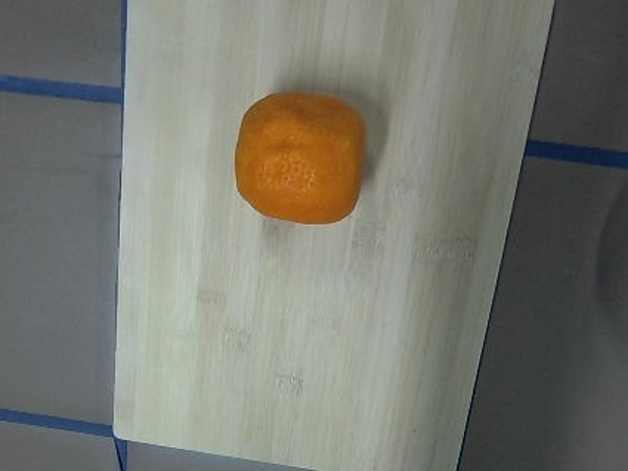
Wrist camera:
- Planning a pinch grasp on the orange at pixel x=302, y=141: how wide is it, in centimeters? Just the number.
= 6.8
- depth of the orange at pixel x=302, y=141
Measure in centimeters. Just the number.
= 35.0
